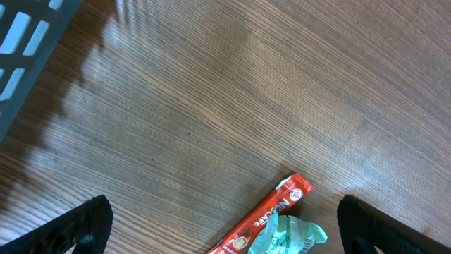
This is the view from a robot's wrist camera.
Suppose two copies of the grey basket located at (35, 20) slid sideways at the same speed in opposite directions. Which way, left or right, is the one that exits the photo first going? left
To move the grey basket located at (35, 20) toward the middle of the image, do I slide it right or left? right
